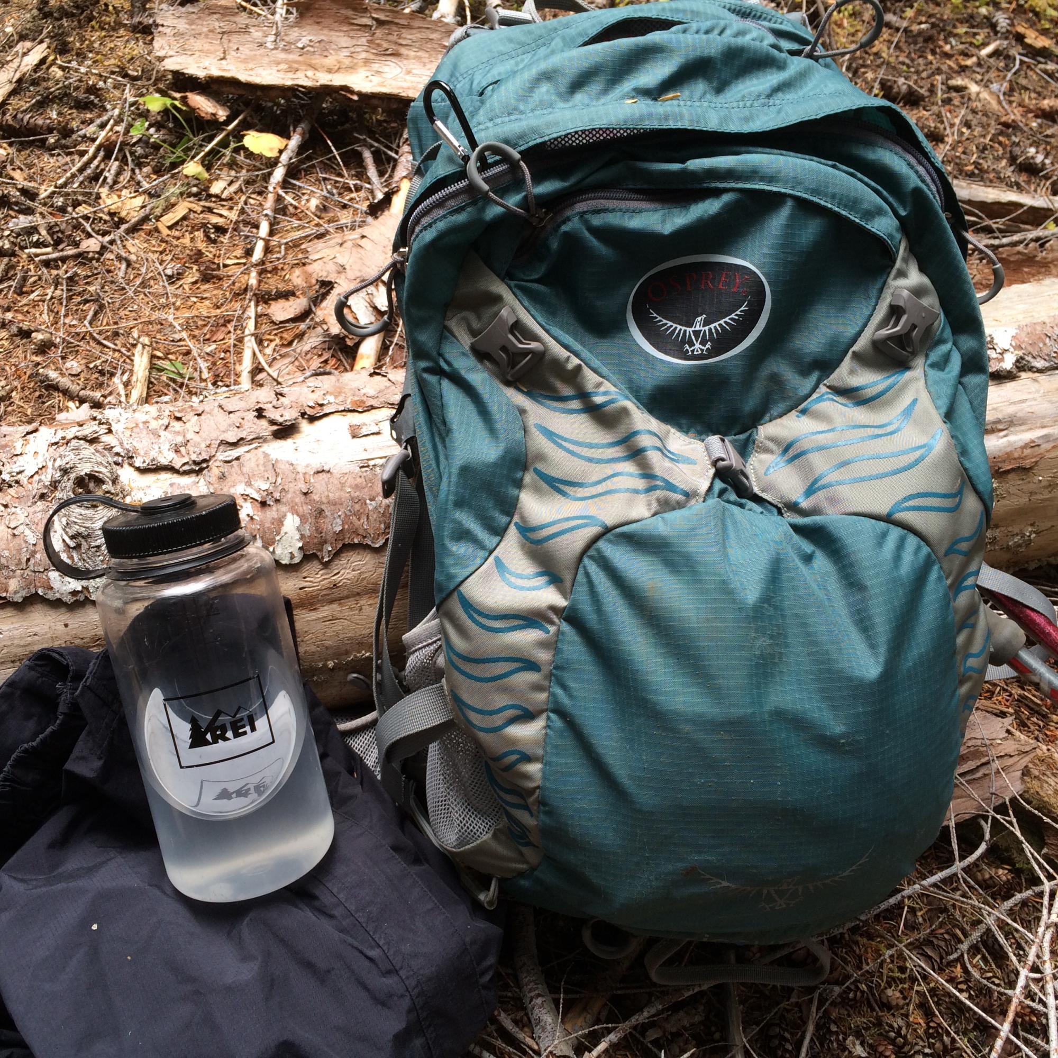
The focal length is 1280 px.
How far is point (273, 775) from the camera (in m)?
0.646
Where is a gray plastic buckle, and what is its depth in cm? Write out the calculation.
Position in the image: (507, 347)
Edges: (489, 324), (527, 370)
Size in pixels = √((527 - 489)² + (370 - 324)²) = 60 px
Physical size ≈ 3.0 cm
Depth = focal length × physical size / size in pixels = 1280 × 3.0 / 60 = 64.0 cm
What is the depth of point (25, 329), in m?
0.914
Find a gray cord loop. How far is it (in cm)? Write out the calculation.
Position in the image: (736, 968)
Edges: (643, 964), (829, 970)
Size in pixels = √((829 - 643)² + (970 - 964)²) = 186 px
Physical size ≈ 10.1 cm
Depth = focal length × physical size / size in pixels = 1280 × 10.1 / 186 = 69.5 cm
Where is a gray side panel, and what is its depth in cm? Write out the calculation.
Position in the image: (544, 554)
Edges: (489, 872), (577, 359)
Size in pixels = √((577 - 489)² + (872 - 359)²) = 520 px
Physical size ≈ 25.7 cm
Depth = focal length × physical size / size in pixels = 1280 × 25.7 / 520 = 63.3 cm
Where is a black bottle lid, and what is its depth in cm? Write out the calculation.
Position in the image: (170, 525)
Edges: (103, 539), (238, 510)
Size in pixels = √((238 - 103)² + (539 - 510)²) = 138 px
Physical size ≈ 6.6 cm
Depth = focal length × physical size / size in pixels = 1280 × 6.6 / 138 = 61.2 cm
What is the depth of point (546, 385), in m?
0.646
